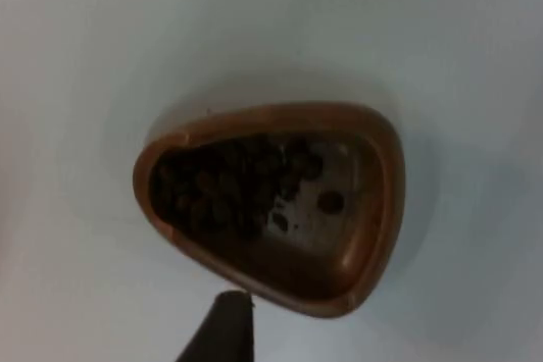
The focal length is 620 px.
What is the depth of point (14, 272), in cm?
23.7
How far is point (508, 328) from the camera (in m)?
0.240
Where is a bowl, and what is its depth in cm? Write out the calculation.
Position in the image: (319, 268)
Edge pixels: (142, 209), (402, 209)
Size in pixels = 402 - 142 = 260 px
True size ≈ 9.0 cm
Depth = focal length × true size / size in pixels = 620 × 9.0 / 260 = 21.5 cm
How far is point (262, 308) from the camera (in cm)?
23.9
